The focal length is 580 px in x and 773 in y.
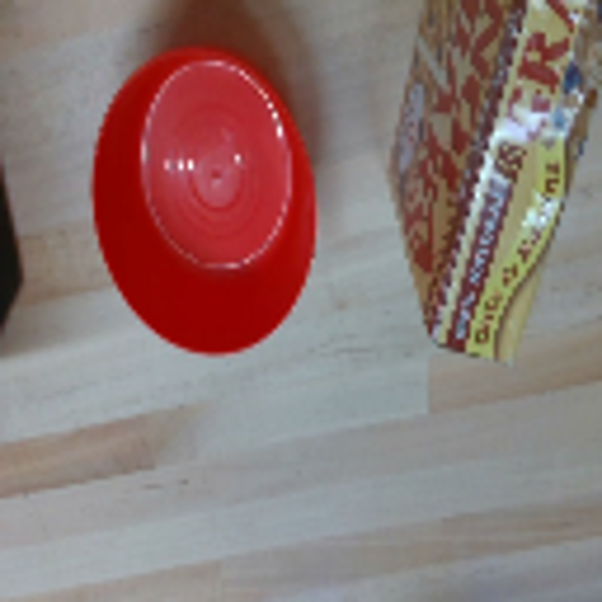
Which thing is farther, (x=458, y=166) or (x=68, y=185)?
(x=68, y=185)

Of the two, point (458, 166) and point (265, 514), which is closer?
point (458, 166)

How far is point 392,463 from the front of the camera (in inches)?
16.20

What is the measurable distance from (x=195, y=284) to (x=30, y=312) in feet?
0.363

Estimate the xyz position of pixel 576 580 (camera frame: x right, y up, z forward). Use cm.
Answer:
(21.2, -16.3, 45.3)

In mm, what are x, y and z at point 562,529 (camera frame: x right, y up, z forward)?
(192, -127, 433)

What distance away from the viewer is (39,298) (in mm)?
362

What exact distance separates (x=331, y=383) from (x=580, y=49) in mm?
223

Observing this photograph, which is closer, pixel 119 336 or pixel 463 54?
pixel 463 54

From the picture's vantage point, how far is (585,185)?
33.8 cm

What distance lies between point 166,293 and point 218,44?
106 millimetres

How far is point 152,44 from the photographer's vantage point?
1.010 ft

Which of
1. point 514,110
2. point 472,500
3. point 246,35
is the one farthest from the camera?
point 472,500

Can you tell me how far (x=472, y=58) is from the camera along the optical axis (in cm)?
23.7

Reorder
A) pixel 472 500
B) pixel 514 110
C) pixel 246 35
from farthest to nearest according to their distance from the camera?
pixel 472 500 → pixel 246 35 → pixel 514 110

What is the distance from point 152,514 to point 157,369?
0.097 metres

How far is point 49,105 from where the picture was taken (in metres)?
0.319

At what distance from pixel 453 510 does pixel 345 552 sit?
84mm

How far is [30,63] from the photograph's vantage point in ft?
1.020

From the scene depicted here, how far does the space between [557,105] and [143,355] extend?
268 mm

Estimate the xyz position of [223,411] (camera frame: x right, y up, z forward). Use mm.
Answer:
(-53, -57, 395)

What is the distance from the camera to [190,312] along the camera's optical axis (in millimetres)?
330

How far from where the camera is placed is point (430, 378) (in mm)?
386
